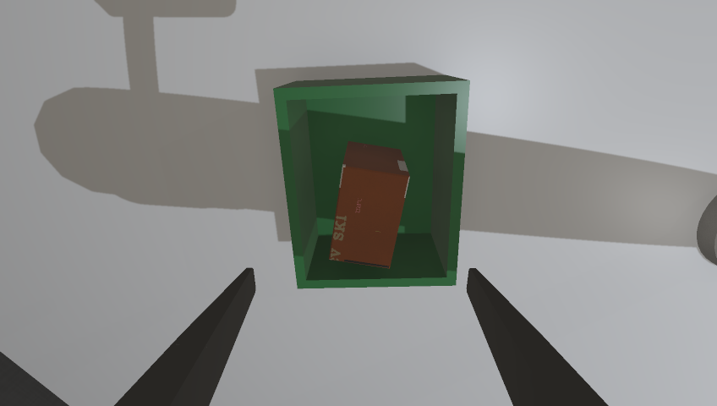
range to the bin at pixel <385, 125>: 27.4 centimetres.
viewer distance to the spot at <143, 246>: 32.2 centimetres.
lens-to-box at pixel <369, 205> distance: 22.3 centimetres.
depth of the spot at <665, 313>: 33.4 centimetres.
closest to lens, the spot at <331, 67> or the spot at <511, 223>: The spot at <331, 67>.
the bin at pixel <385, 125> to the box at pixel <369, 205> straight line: 8.0 centimetres.
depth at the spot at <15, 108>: 27.9 centimetres.
